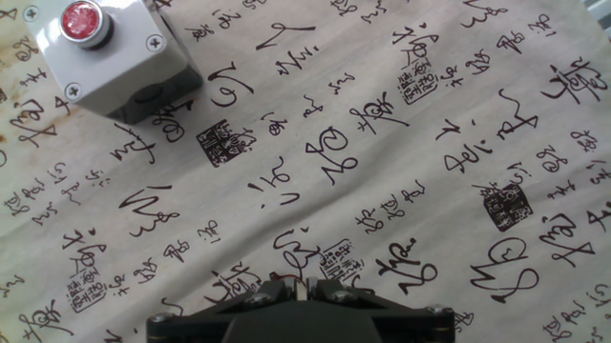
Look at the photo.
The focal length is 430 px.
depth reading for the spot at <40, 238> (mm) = 346
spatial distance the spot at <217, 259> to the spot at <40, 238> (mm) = 143
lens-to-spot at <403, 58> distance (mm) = 343
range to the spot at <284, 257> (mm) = 339
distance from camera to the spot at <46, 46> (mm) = 272
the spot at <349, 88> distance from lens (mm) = 347
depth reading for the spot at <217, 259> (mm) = 338
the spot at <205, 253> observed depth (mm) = 339
